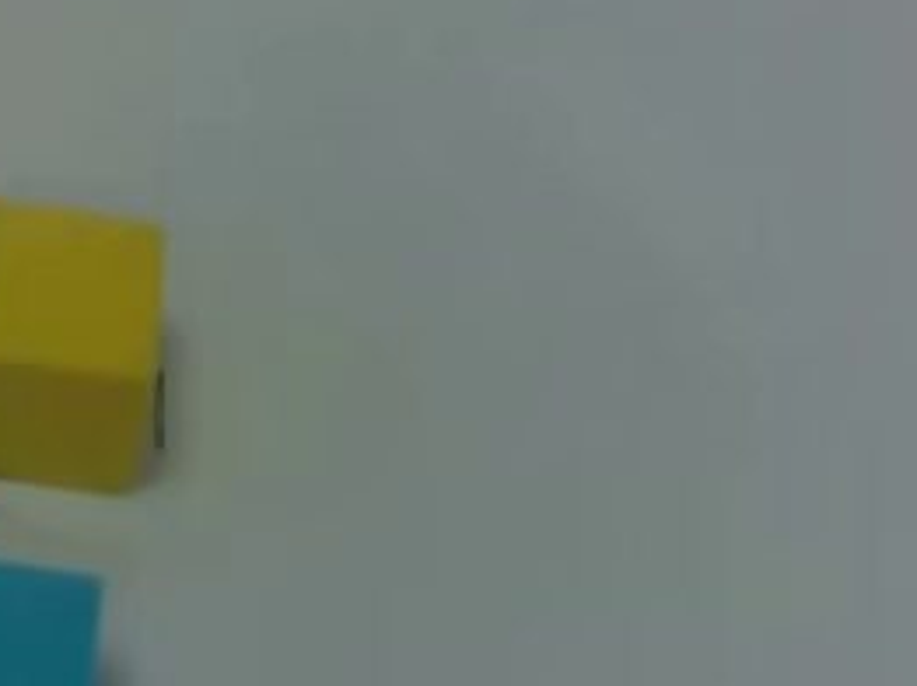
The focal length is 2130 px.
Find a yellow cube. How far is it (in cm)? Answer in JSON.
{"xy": [57, 288], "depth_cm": 40.5}
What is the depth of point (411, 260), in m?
0.487
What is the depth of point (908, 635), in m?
0.454
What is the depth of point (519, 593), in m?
0.437
